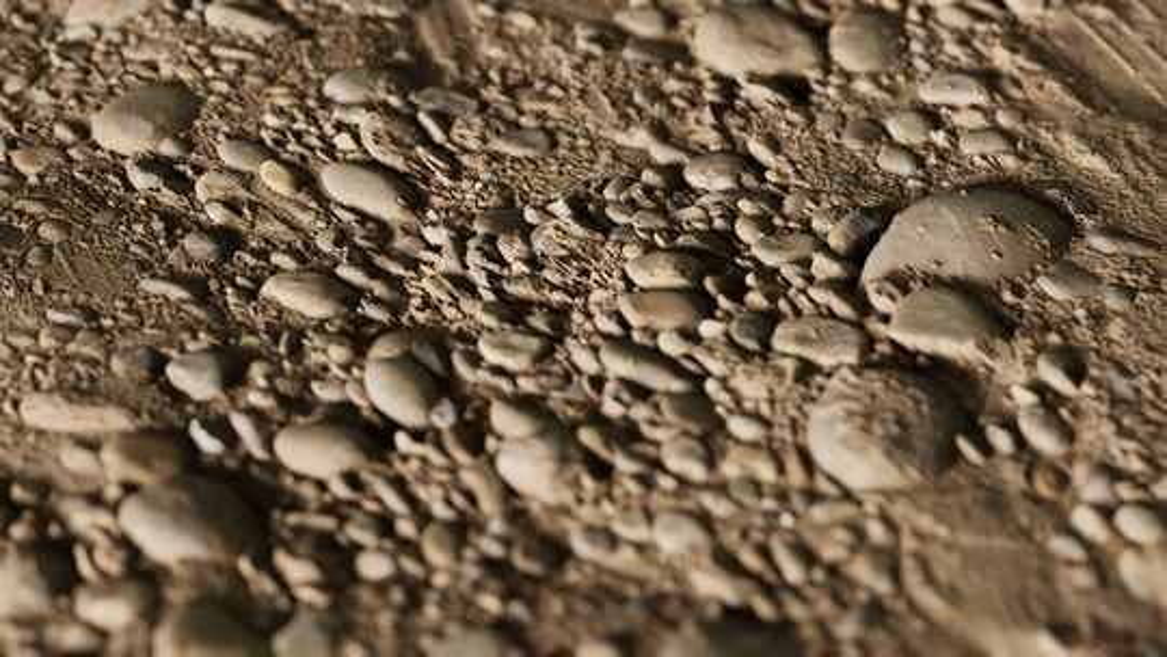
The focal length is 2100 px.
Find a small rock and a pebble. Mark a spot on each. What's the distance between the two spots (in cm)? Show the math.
Small rock: pixel (189, 521), depth ≈ 77.3 cm
Pebble: pixel (969, 236), depth ≈ 86.5 cm
Difference across the image ≈ 32.2 cm
Depth difference = 86.5 - 77.3 = 9.2 cm
Total distance = √(difference across the image² + depth difference²) = √(32.2² + 9.2²) = 33.5 cm
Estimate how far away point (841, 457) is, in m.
0.79
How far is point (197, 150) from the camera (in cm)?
93.7
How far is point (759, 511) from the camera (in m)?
0.78
